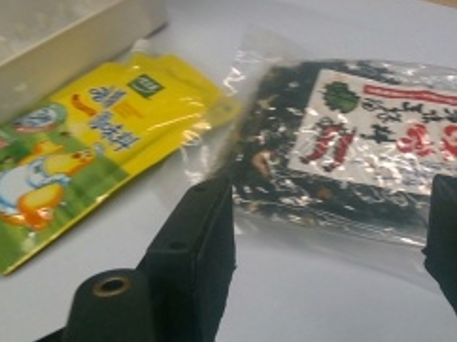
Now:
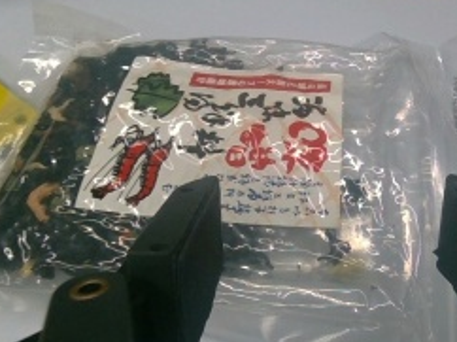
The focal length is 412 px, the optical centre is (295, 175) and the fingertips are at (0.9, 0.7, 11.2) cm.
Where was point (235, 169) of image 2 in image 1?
[404, 154]
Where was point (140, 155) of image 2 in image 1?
[332, 138]
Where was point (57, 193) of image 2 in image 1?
[273, 157]
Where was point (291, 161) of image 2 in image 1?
[448, 152]
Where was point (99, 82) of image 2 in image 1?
[293, 85]
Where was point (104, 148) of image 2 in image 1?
[305, 130]
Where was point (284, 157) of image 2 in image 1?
[441, 149]
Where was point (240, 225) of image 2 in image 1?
[409, 193]
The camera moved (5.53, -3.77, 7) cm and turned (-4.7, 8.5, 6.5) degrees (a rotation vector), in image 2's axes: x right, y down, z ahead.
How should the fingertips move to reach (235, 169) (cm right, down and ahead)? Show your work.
Same point in image 1: (404, 154)
Lens distortion: small
With the camera's turn undone = (404, 154) rotated by (4.7, -8.5, -6.5) degrees = (336, 112)
Shift in x = 336 - 235 = 101 px
Pixels from centre = 336 - 295 = 41 px
Depth = (focal length * move right - pixels from centre * move ahead) / shift = (412 * 5.53 - 41 * 7) / 101 = (2278.36 - 287) / 101 = 1991.36 / 101 = 19.7 cm
Right of the camera = (x - centre x) * depth / focal length = (235 - 295) * 19.7 / 412 = -2.9 cm
Down from the camera = (y - centre y) * depth / focal length = (169 - 175) * 19.7 / 412 = -0.3 cm
From the fingertips = (right, down, depth) - fingertips = (-2.9, -0.3, 19.7) - (0.9, 0.7, 11.2) = (-3.8, -1.0, 8.5) cm
Between the fingers? no
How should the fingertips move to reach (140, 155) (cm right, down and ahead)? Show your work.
Same point in image 1: (332, 138)
Lens distortion: small
With the camera's turn undone = (332, 138) rotated by (4.7, -8.5, -6.5) degrees = (265, 103)
Shift in x = 265 - 140 = 125 px
Pixels from centre = 265 - 295 = -30 px
Depth = (focal length * move right - pixels from centre * move ahead) / shift = (412 * 5.53 - (-30) * 7) / 125 = (2278.36 - (-210)) / 125 = 2488.36 / 125 = 19.9 cm
Right of the camera = (x - centre x) * depth / focal length = (140 - 295) * 19.9 / 412 = -7.5 cm
Down from the camera = (y - centre y) * depth / focal length = (155 - 175) * 19.9 / 412 = -1.0 cm
From the fingertips = (right, down, depth) - fingertips = (-7.5, -1.0, 19.9) - (0.9, 0.7, 11.2) = (-8.4, -1.7, 8.7) cm
Between the fingers? no
